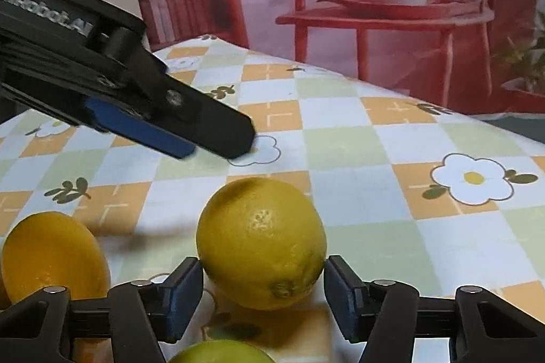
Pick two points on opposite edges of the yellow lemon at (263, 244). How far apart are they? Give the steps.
Actual size ≈ 5.2 cm
Endpoints: (231, 181), (293, 304)
Size in the image = √((293 - 231)² + (304 - 181)²) = 138 px
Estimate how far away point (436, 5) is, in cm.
70.3
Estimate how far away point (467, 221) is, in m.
0.20
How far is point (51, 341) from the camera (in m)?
0.06
